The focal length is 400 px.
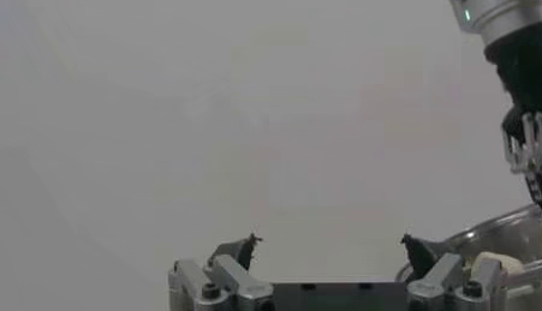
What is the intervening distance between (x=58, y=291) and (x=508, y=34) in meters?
0.774

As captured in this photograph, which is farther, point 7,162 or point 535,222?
point 7,162

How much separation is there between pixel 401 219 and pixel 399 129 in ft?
0.587

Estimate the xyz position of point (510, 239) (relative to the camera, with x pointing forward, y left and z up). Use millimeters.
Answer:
(485, -311, -110)

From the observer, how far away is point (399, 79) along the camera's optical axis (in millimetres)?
793

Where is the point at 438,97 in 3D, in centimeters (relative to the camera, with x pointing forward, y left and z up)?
(79.0, -34.7, 12.0)

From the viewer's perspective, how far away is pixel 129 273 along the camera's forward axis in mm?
721

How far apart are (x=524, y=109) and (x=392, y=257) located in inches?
17.82

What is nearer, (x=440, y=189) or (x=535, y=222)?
(x=535, y=222)

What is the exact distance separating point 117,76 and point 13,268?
0.378 meters

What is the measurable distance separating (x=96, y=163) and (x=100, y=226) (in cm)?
11.2

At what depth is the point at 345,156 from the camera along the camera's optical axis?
0.762 metres

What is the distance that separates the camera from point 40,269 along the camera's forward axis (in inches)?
28.34

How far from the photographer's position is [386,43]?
805 millimetres

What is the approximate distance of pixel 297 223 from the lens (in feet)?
2.423

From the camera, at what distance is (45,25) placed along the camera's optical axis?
783 mm

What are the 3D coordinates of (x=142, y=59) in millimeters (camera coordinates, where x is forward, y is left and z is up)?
(780, 243, 184)

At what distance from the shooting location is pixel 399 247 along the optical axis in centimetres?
73.3

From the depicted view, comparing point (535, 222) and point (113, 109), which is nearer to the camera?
point (535, 222)

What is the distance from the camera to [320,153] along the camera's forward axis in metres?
0.762

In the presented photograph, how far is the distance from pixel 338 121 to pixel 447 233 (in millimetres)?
305
